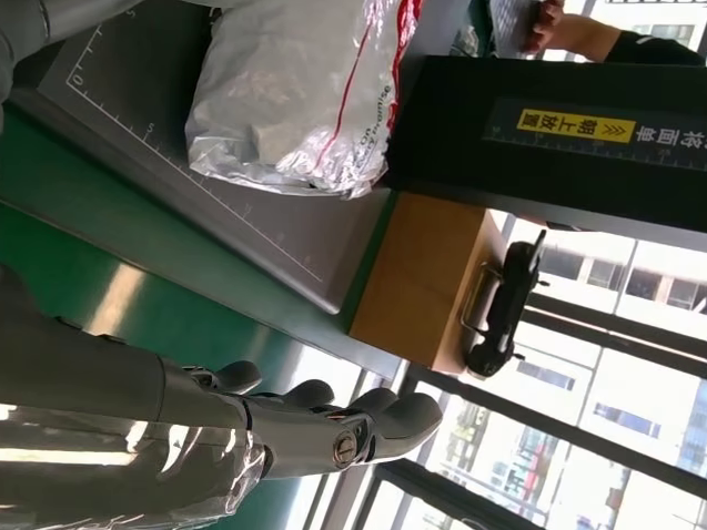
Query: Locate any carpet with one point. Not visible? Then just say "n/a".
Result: n/a
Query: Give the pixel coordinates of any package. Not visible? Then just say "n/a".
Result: (294, 92)
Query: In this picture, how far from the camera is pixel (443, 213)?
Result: 22.8 inches.
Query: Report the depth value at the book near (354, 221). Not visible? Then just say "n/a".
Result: n/a
